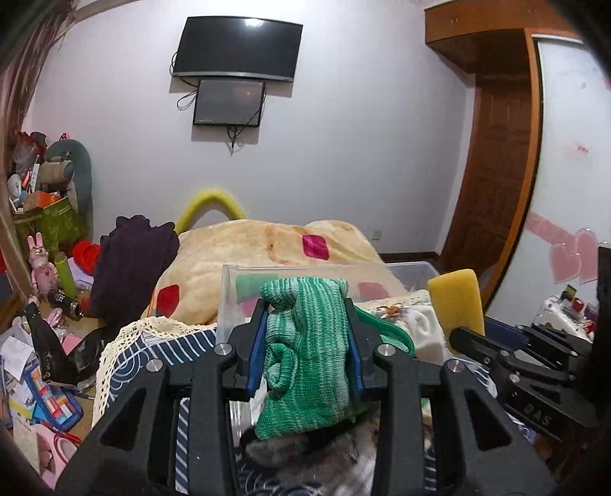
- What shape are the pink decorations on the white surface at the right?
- They are heart-shaped.
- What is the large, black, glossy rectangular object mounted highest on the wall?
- It is a flat-screen television.
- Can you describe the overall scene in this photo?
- A black gripper holds a green and white piece of fabric above a clear plastic bin in a cluttered bedroom. Behind it is a bed with a beige blanket, and two dark screens hang on a pale wall. Assorted items are piled on the left, and a wooden door stands on the right.
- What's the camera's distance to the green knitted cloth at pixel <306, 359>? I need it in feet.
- 0.3 feet
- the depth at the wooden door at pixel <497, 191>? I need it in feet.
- 4.8 feet
